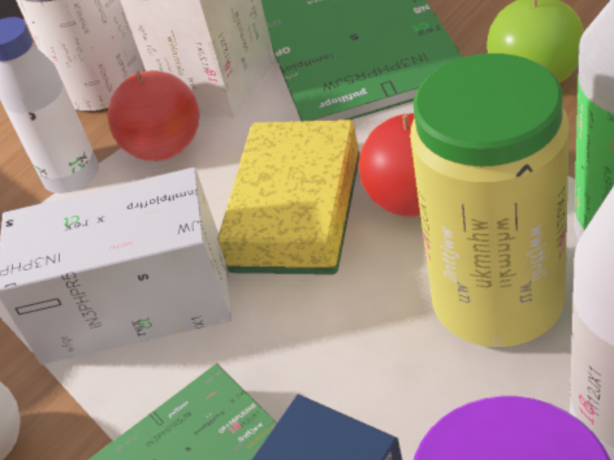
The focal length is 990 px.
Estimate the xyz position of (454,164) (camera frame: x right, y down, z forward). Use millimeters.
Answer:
(68, -30, 460)

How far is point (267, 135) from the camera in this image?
0.661 m

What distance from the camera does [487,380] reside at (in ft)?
1.768

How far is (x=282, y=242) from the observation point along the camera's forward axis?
1.947ft

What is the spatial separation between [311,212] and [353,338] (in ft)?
0.272

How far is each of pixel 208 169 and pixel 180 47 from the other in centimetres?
8.9

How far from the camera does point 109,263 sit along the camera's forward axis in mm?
548

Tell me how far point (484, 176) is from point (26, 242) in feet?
0.894

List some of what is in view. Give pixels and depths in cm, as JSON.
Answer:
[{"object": "can", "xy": [78, 21], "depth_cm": 70.4}, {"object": "sponge", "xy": [290, 199], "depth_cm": 61.5}, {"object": "box", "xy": [113, 267], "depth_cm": 54.9}]

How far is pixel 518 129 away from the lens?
446mm

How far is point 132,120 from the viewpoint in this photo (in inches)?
26.43

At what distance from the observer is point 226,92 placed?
28.11 inches

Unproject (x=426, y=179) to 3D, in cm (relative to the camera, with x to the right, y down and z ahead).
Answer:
(5.7, -2.4, 47.9)

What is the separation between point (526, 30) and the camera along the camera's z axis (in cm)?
65.4
